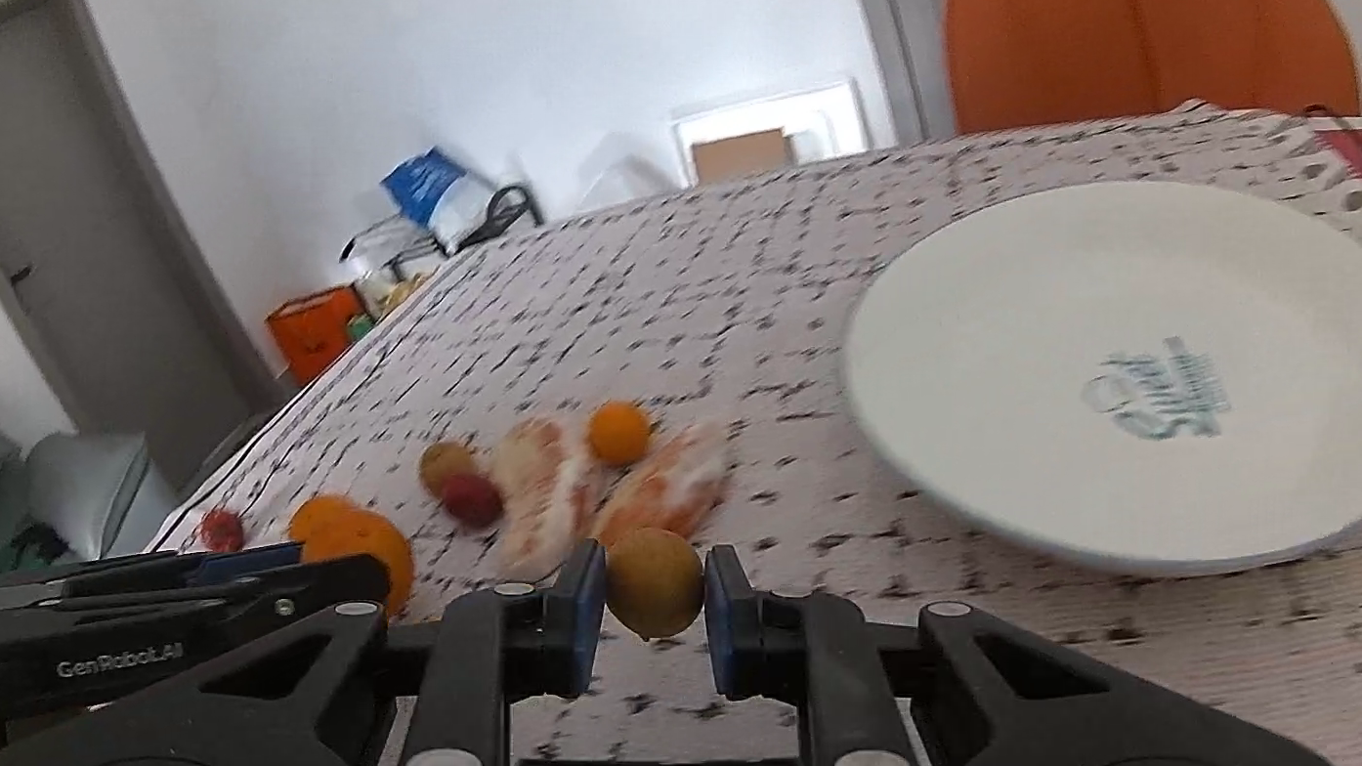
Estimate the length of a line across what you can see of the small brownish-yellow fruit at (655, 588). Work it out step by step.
True size ≈ 2.0 cm
Opposite edges: (655, 529), (655, 638)
Apparent size = 638 − 529 = 109 px
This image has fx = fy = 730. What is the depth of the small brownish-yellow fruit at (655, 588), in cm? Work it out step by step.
Distance from the camera = focal length × true size / apparent size = 730 × 2.0 / 109 = 13.4 cm
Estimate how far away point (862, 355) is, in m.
0.227
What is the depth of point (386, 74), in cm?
193.1
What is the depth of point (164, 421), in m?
2.268
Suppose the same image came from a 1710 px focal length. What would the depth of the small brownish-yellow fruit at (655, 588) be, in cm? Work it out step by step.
Distance from the camera = focal length × true size / apparent size = 1710 × 2.0 / 109 = 31.4 cm
